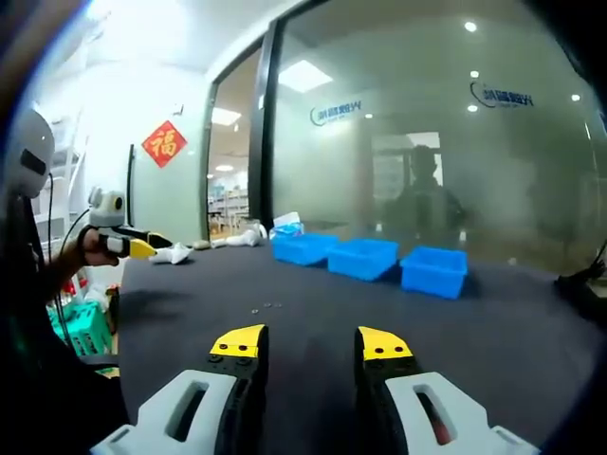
In this picture, how far from the camera is the red diamond sign @ (164,143)?
It's about 1.270m away.
In this picture, how far from the camera is the dark table @ (313,332)?
It's about 0.220m away.
In this picture, how far from the camera is pixel (382,364)?
It's about 0.066m away.
In this picture, how far from the camera is pixel (366,76)?
It's about 0.573m away.
In this picture, how far from the camera is pixel (270,303)?
It's about 0.291m away.
